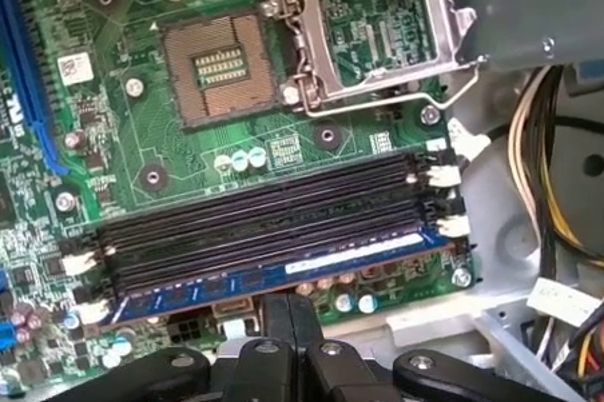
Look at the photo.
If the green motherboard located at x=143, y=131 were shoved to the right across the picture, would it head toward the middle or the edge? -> the middle
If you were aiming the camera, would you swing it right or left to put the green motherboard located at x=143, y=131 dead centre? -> left
